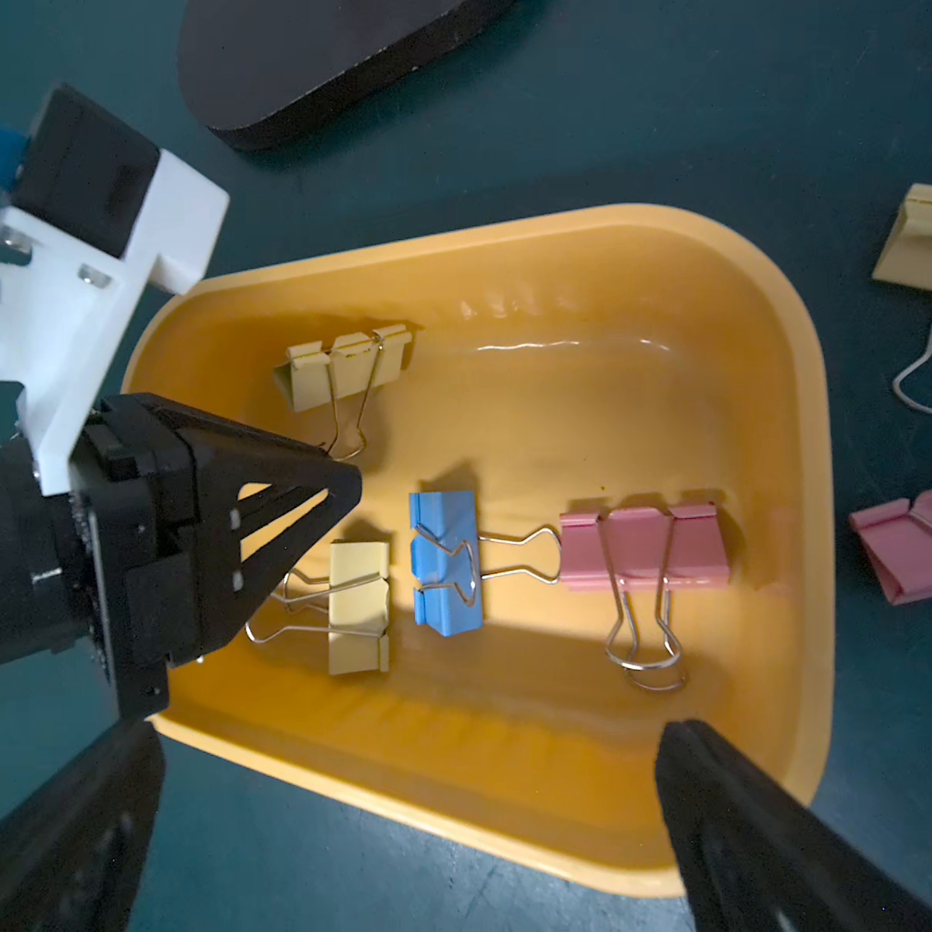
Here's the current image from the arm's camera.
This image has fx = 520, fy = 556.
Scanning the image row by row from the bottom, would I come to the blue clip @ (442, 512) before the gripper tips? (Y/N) N
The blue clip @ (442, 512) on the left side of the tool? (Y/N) N
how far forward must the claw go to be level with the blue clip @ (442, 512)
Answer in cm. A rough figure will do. 12
